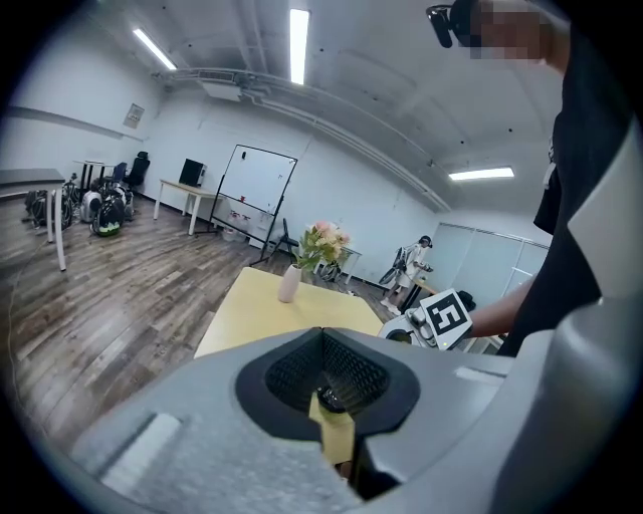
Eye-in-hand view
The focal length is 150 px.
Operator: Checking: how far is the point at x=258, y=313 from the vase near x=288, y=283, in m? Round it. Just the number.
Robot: 0.13
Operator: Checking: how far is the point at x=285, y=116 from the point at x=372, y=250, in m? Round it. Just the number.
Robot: 3.83
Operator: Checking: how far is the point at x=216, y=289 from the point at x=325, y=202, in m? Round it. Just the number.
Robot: 2.72
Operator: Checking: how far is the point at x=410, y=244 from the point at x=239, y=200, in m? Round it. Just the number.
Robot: 4.11
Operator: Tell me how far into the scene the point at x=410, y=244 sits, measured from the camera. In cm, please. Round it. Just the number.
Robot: 376
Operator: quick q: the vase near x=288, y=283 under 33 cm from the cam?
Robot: No.
